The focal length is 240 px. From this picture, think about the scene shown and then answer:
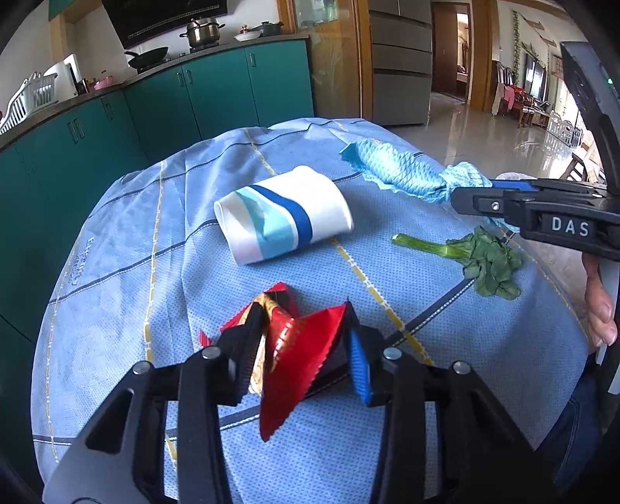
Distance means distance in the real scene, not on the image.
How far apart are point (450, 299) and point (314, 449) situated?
128 millimetres

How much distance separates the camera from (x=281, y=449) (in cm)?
9.1

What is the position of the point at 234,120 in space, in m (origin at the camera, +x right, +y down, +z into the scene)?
(-0.465, -0.902, 1.455)

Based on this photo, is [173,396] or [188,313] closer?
[173,396]

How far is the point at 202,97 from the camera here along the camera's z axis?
49.31 inches

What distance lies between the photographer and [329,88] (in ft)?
4.21

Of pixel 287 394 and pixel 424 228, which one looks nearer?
pixel 287 394

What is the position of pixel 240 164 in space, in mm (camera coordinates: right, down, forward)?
(-81, -114, 299)

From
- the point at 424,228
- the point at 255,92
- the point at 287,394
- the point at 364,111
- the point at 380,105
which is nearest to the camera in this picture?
the point at 287,394

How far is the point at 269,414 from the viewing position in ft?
0.26

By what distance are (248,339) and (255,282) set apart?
85 mm

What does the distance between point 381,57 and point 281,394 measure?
194.8 centimetres

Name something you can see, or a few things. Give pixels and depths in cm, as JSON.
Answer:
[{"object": "red wrapper", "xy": [298, 356], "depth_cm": 9.2}]

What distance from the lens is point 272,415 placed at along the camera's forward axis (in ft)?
0.26

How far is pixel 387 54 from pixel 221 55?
46.24 inches

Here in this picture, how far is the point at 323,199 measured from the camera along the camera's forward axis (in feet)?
0.54

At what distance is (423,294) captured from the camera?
0.478ft

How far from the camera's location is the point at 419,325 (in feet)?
0.43
